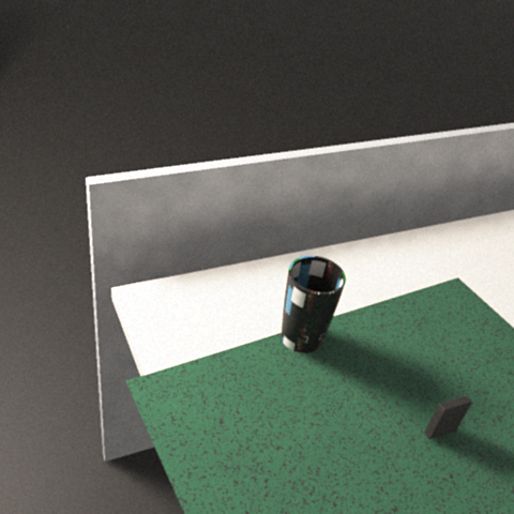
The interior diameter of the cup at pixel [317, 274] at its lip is 7.6 cm.
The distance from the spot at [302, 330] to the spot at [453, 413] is 23.2 cm.
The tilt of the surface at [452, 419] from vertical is 0 deg.
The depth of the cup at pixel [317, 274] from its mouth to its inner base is 12.9 cm.
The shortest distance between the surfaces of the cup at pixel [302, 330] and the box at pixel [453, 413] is 18.8 cm.
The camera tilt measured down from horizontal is 39 deg.
